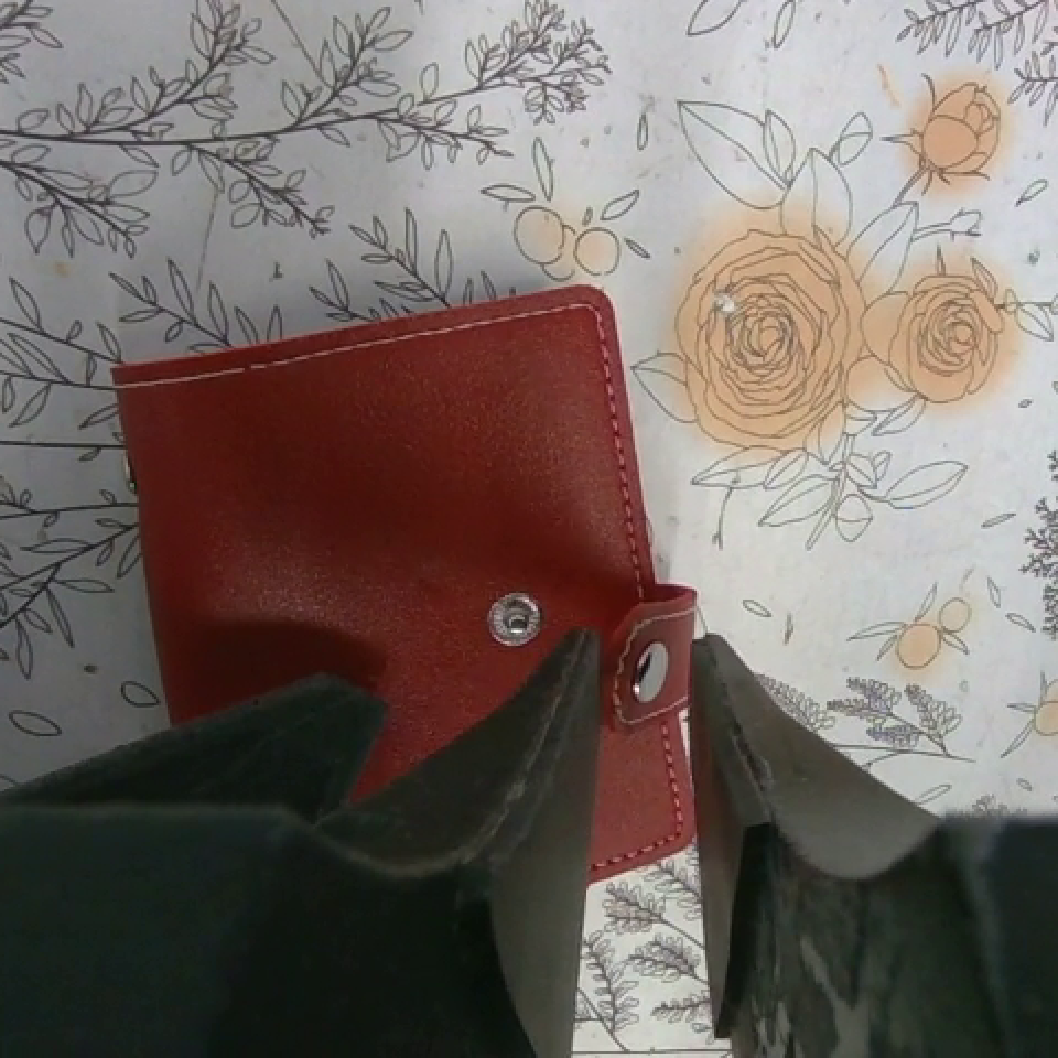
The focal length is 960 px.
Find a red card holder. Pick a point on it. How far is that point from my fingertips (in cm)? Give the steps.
Where the fingertips would meet: at (643, 657), depth ≈ 14.9 cm
Red card holder: at (389, 474), depth ≈ 14.6 cm
Forward = object depth - fingertip depth = 14.6 - 14.9 = -0.3 cm
Right of the fingertips ≈ -3.9 cm
Down from the fingertips ≈ -2.8 cm
Straight-line distance = √(forward² + right² + down²) = √((-0.3)² + (-3.9)² + (-2.8)²) = 4.8 cm
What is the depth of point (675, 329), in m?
0.175
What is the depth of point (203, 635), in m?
0.145
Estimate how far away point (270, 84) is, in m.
0.142
